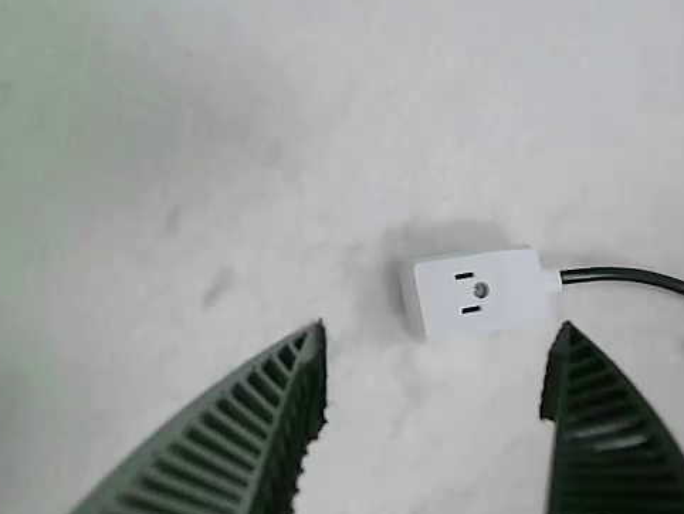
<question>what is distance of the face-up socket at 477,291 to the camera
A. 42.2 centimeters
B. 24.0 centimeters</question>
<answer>B.</answer>
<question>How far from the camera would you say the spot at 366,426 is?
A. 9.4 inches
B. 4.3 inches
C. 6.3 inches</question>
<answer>A.</answer>
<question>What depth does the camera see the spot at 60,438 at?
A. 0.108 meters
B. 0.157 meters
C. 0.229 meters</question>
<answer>C.</answer>
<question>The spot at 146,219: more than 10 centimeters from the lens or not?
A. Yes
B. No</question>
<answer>A.</answer>
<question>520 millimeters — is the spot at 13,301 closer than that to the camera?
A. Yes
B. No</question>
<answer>A.</answer>
